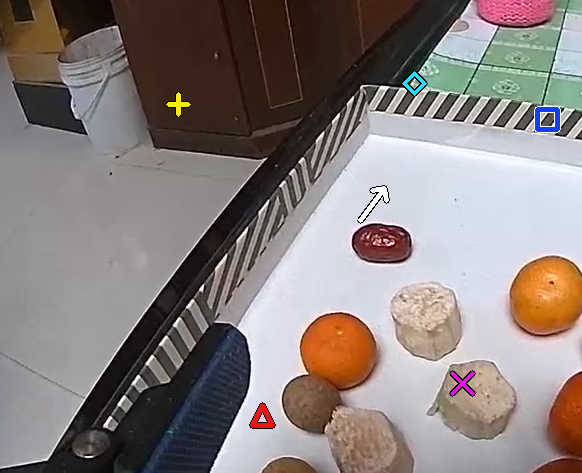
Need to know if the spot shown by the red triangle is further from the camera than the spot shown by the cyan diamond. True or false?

false

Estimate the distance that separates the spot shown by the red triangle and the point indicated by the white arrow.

~6 inches

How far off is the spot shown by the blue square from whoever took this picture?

Roughly 11 inches from the viewpoint.

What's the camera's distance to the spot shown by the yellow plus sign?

I'd say 66 inches.

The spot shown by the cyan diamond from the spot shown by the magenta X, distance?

Looks like 10 inches.

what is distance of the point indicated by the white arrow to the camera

Roughly 12 inches.

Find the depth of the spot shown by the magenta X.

8 inches or so.

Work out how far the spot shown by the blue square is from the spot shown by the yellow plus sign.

Close to 60 inches.

